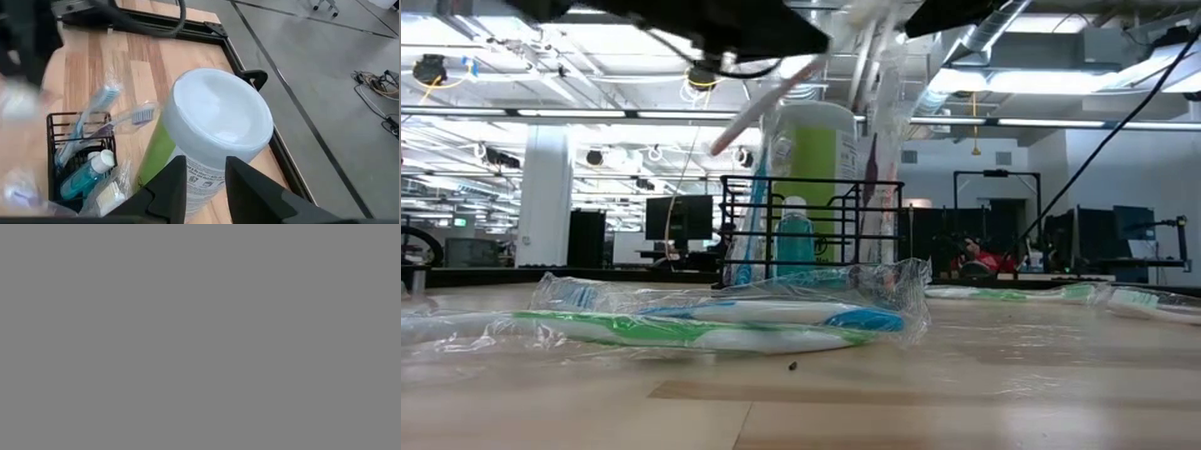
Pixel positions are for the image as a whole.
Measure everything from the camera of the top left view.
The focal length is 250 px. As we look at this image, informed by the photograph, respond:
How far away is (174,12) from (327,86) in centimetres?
253.9

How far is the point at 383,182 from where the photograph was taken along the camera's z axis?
2.118m

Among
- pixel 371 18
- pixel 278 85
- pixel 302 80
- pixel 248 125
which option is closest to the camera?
pixel 248 125

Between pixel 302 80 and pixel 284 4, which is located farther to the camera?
pixel 284 4

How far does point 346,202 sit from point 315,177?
26.2 cm

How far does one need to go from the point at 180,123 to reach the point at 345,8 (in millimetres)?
5622

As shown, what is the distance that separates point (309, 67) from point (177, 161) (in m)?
3.174

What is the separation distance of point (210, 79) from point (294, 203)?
0.665 feet

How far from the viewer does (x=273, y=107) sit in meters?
2.228

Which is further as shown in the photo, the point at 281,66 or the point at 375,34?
the point at 375,34

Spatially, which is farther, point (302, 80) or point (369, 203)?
point (302, 80)

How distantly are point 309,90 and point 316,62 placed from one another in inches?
25.90

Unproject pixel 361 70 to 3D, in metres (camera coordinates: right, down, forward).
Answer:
(2.076, -0.530, 3.417)

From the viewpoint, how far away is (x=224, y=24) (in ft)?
9.569

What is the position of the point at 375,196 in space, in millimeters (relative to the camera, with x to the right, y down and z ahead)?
(1337, 643, 1979)

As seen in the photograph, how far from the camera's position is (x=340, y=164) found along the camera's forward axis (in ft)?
6.808

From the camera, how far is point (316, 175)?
189.2 cm

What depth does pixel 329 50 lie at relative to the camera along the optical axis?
3483 millimetres

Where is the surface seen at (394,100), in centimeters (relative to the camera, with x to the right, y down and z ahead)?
(233.4, -13.7, 318.9)

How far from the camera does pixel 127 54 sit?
0.567 m

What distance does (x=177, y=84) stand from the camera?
0.237 m

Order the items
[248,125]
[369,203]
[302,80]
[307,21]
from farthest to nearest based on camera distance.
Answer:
[307,21] > [302,80] > [369,203] > [248,125]

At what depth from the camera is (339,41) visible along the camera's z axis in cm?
381.3
